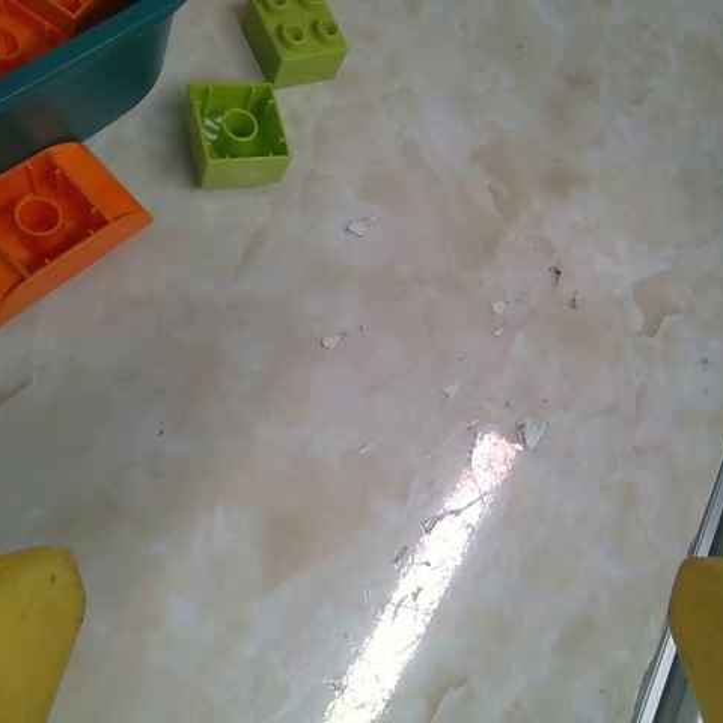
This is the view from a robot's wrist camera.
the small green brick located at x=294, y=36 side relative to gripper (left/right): left
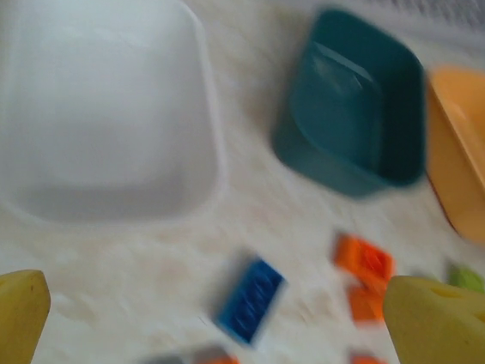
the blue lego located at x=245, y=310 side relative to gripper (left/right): right
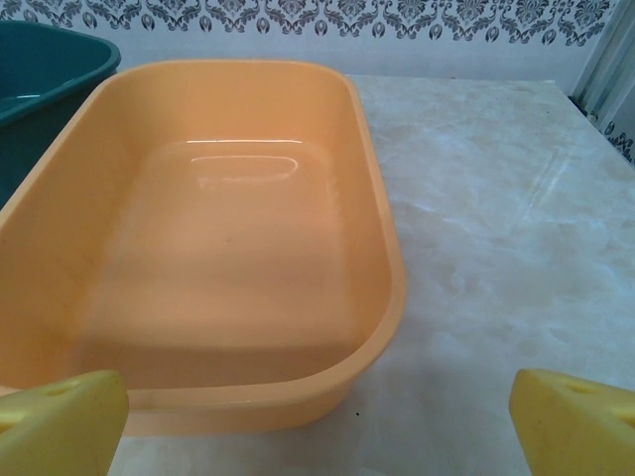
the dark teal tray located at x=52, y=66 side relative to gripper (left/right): left
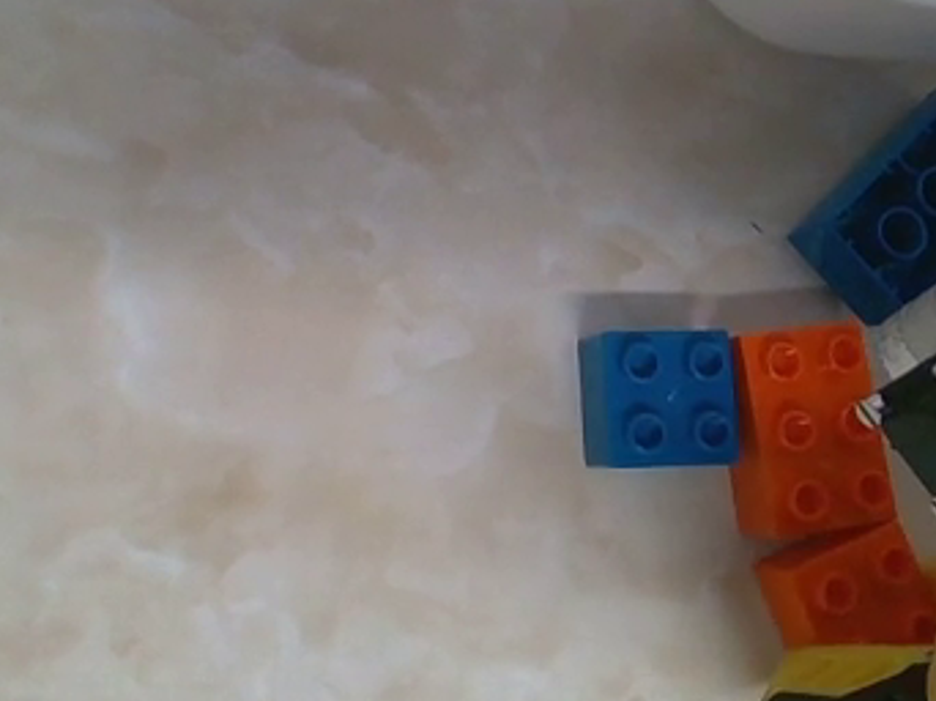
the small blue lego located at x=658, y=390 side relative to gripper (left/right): right
